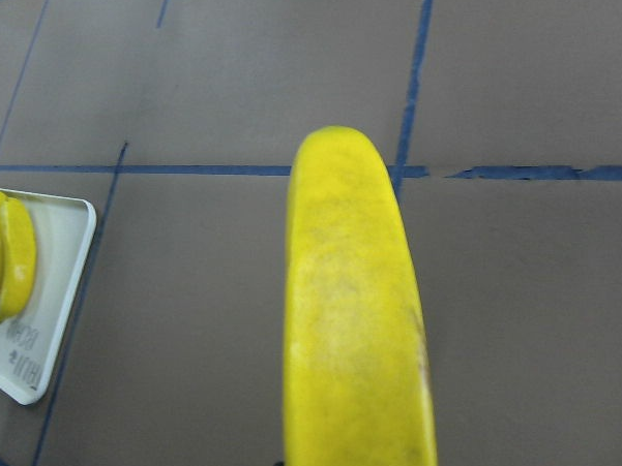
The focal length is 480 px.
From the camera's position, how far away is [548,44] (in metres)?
0.35

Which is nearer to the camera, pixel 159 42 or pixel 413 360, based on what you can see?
pixel 413 360

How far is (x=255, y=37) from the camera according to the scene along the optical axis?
1.760ft

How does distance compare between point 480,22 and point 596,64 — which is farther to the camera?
point 480,22

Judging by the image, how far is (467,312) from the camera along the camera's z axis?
335 mm

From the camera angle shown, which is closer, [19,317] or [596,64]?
[596,64]

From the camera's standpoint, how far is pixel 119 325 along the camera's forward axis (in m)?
0.54

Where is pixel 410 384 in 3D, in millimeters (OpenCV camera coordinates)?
(22, 33, 105)

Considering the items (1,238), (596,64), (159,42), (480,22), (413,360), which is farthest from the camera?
(1,238)

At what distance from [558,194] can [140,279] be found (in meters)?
0.43

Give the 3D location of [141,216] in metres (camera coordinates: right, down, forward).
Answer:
(-0.203, -0.020, 0.572)

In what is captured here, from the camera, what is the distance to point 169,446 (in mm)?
456

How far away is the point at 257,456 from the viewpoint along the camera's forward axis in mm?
399

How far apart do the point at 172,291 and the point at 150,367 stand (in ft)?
0.26

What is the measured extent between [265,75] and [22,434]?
533 millimetres

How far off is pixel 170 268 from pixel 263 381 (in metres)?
0.18

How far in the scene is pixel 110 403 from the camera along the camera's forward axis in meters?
0.52

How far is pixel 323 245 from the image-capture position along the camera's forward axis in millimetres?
120

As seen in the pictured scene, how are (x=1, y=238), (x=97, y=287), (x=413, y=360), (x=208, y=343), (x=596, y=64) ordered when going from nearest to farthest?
(x=413, y=360) → (x=596, y=64) → (x=208, y=343) → (x=97, y=287) → (x=1, y=238)

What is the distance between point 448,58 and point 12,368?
2.179 ft

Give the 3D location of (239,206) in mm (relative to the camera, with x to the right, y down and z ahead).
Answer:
(-72, -27, 484)

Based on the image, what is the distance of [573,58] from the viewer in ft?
1.11

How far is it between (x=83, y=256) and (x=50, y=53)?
1.477 feet
